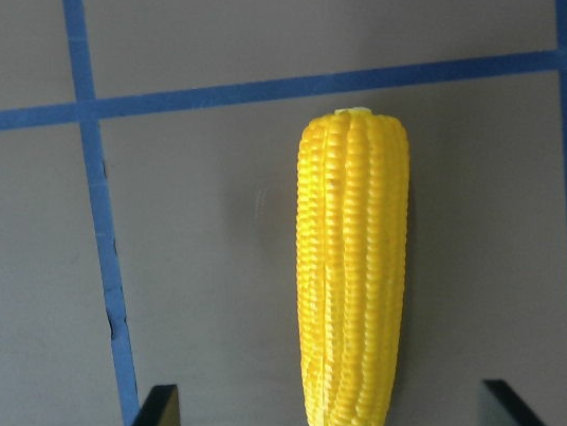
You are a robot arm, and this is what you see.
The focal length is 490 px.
The distance between the lens and pixel <412, 38> is 9.3 inches.
The range from the camera to pixel <143, 210> is 9.8 inches.
The picture puts pixel <158, 180> at a depth of 9.7 inches.
The camera sees pixel <287, 237> at a depth of 9.8 inches.
Along the camera's viewing axis, pixel <42, 165> is 9.8 inches out.
The camera sees pixel <493, 281> at a depth of 9.8 inches.
Relative to the camera, pixel <410, 232> sits at a depth of 9.8 inches.
Taking depth into account, pixel <143, 210> and pixel <412, 38> are 6.2 inches apart.
